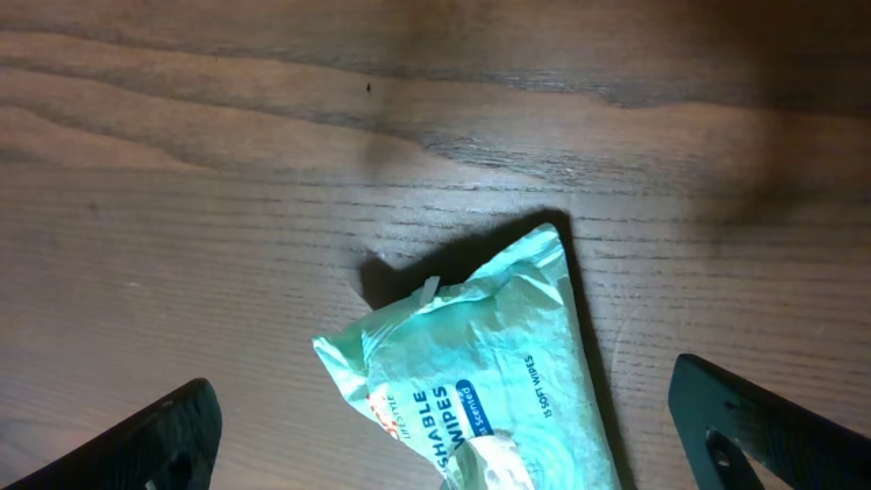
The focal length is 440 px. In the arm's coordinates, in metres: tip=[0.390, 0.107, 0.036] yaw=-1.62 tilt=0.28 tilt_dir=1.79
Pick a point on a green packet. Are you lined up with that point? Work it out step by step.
Green packet: pixel (457, 366)
Where the gripper would land: (457, 330)
Error right in the image ~ 0.001 m
Error up in the image ~ -0.008 m
Image right, in the arm's axes = (cos(yaw), sin(yaw)) = (cos(-1.62), sin(-1.62)) = (-0.049, -0.999)
Image up, in the arm's axes = (-sin(yaw), cos(yaw)) = (0.999, -0.049)
Move = error right * image right + error up * image up = 0.001 * (-0.049, -0.999) + (-0.008) * (0.999, -0.049) = (-0.008, -0.001) m
New position = tip + move = (0.390, 0.107) + (-0.008, -0.001) = (0.382, 0.106) m
Distance to move = sqrt((-0.008)**2 + (-0.001)**2) = 0.008 m
Lined up (within 0.02 m)? 0.008 < 0.02, so yes
